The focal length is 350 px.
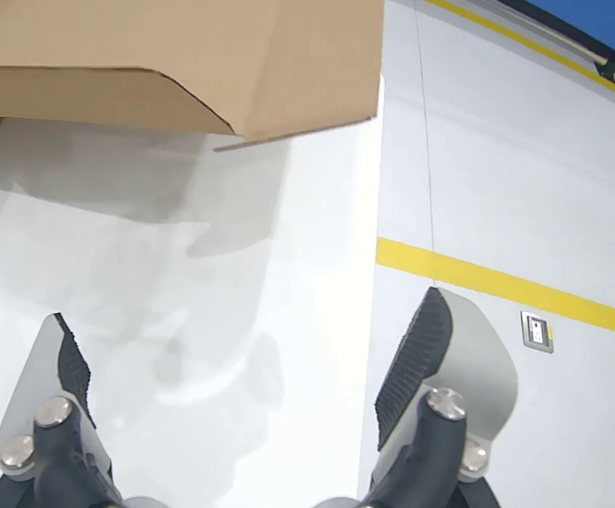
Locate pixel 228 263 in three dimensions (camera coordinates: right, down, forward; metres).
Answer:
(-0.059, 0.010, 0.258)

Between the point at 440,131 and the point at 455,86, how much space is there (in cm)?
25.6

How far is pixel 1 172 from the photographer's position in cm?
23.5

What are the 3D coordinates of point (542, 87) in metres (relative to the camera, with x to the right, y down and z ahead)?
(0.989, -0.697, 1.602)

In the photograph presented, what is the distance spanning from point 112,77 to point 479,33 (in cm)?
186.6

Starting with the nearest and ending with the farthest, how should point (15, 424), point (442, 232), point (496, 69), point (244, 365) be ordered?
1. point (15, 424)
2. point (244, 365)
3. point (442, 232)
4. point (496, 69)

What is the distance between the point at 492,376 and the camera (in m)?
0.084

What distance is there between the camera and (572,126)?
1.564m

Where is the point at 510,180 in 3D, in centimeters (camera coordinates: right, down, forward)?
(68.6, -24.3, 129.4)

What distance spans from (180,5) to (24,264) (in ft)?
0.657

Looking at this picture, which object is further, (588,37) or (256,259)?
(588,37)

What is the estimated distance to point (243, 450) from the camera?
0.206 m

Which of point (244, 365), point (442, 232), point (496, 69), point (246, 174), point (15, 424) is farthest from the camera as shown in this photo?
point (496, 69)

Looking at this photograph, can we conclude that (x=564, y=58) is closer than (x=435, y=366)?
No

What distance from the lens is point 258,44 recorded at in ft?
0.671

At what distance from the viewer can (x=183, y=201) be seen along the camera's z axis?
26.9 cm

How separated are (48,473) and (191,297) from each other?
18.4 cm

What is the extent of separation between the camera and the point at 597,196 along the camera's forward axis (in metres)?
1.444

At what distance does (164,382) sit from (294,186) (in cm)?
18.5

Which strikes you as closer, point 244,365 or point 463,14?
point 244,365

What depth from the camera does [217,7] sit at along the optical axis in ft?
0.723

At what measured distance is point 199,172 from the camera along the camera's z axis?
0.932 feet

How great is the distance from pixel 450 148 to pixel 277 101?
1211 mm
